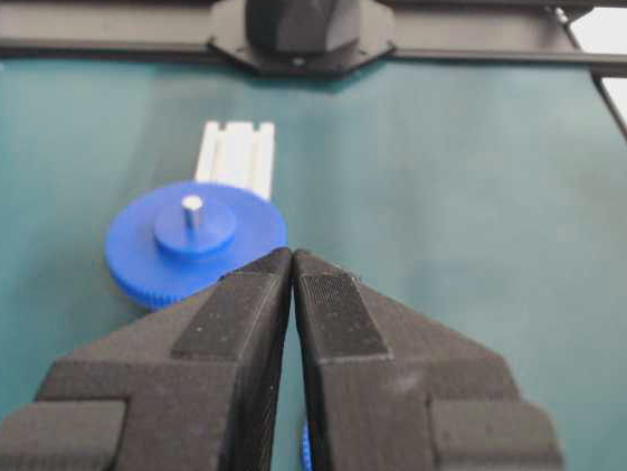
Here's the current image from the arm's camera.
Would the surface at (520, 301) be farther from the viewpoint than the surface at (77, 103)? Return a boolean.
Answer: false
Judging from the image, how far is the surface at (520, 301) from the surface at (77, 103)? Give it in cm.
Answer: 49.6 centimetres
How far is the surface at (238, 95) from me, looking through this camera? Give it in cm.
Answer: 76.8 centimetres
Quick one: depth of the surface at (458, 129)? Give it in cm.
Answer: 71.3 centimetres
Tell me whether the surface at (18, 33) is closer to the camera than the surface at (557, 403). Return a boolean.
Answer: false
